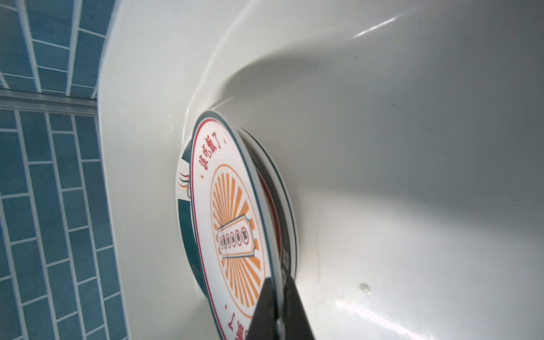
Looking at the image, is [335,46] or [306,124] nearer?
[335,46]

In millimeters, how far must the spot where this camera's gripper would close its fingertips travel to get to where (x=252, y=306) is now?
55

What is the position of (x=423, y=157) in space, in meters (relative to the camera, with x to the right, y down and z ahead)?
(0.070, -0.009, 0.091)

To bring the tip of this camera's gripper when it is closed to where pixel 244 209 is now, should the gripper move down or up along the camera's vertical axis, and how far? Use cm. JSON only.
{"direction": "up", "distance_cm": 3.0}

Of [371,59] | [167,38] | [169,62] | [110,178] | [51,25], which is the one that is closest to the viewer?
[371,59]

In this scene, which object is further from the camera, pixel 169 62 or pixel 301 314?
pixel 169 62

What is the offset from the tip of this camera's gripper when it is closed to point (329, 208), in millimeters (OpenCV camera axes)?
(36, -31, 34)

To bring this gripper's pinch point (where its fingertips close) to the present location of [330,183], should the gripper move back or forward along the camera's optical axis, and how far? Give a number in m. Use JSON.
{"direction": "forward", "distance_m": 0.030}

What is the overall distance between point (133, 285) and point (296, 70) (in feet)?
0.868

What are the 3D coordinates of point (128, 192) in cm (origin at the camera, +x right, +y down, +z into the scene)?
(-15.8, 1.5, 20.3)

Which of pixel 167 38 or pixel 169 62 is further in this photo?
pixel 169 62

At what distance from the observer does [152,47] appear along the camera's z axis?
126mm

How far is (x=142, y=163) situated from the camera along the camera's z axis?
0.202 m

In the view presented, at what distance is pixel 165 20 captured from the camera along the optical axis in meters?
0.107

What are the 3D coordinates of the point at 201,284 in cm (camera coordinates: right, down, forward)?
(-8.4, 11.2, 21.4)

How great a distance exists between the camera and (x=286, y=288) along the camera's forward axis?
3.29 inches

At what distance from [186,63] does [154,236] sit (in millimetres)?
187

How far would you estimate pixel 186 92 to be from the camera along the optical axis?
17.4 centimetres

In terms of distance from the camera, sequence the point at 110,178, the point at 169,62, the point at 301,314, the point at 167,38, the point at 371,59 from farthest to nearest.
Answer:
1. the point at 110,178
2. the point at 169,62
3. the point at 167,38
4. the point at 371,59
5. the point at 301,314

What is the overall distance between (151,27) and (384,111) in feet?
0.455

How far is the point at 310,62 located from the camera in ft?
0.377

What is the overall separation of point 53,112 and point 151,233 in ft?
1.524

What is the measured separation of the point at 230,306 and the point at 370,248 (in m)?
0.127

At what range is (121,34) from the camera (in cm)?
11.7

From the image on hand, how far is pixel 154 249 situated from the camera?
22.8cm

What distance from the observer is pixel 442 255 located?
92 mm

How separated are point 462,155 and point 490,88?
25mm
